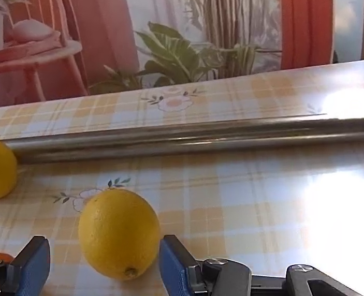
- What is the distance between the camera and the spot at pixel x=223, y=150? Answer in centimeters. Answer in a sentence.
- Relative to the camera, the spot at pixel x=223, y=150 sits at a depth of 34.7 centimeters.
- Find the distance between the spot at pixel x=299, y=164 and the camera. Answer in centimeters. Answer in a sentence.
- The range from the camera to the spot at pixel x=299, y=164 is 33.1 centimeters.
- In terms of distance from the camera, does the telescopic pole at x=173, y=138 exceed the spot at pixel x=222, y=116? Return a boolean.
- False
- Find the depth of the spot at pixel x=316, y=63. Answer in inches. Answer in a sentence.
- Along the camera's viewing axis, the spot at pixel x=316, y=63 is 27.9 inches out.
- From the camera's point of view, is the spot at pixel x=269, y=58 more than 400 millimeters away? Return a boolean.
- True
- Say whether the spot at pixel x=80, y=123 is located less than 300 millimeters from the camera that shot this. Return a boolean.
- False
